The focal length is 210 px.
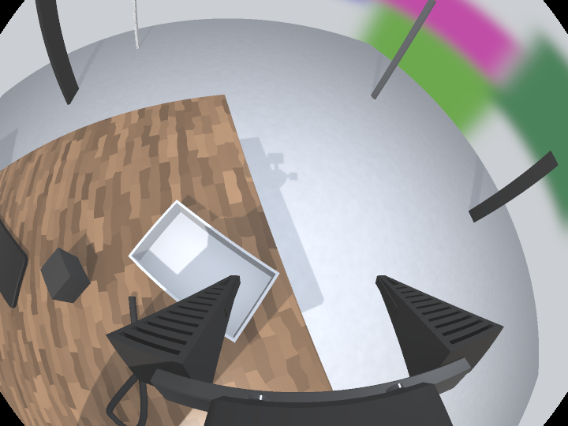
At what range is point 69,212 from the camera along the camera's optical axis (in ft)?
0.458

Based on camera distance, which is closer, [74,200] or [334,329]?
[74,200]

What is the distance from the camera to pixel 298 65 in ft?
6.383

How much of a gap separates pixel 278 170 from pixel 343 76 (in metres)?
1.826

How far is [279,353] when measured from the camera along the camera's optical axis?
5.65 inches

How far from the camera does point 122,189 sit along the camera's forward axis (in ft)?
0.555

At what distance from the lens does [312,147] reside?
1332mm

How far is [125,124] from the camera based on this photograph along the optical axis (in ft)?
0.669

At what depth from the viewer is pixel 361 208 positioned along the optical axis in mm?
1204

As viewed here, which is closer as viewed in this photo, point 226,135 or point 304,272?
point 226,135

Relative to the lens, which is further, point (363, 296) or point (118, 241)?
point (363, 296)

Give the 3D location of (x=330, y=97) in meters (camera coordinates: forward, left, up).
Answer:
(1.730, -0.443, 1.091)

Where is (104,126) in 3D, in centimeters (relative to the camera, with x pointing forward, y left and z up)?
(19.5, 24.7, 11.9)

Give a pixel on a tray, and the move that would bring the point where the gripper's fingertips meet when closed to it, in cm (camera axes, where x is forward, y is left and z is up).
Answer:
(201, 263), offset (5.6, 8.1, -0.6)

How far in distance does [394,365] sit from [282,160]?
135.8cm

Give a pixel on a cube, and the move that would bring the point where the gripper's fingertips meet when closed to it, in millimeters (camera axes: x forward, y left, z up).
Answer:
(65, 275), offset (-9, 187, -14)

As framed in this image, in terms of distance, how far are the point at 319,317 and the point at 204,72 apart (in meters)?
2.065

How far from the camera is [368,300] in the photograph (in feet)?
3.138

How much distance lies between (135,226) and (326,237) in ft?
3.205
